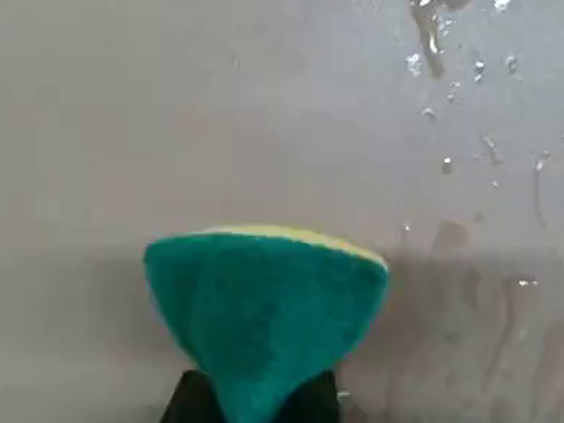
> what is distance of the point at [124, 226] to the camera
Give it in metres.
0.176 m.
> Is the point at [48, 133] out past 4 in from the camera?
Yes.
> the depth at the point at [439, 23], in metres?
0.153 m.
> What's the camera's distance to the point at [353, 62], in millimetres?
159 mm.
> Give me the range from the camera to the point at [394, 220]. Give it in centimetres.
15.9 cm.
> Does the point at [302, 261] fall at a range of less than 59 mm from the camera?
No.
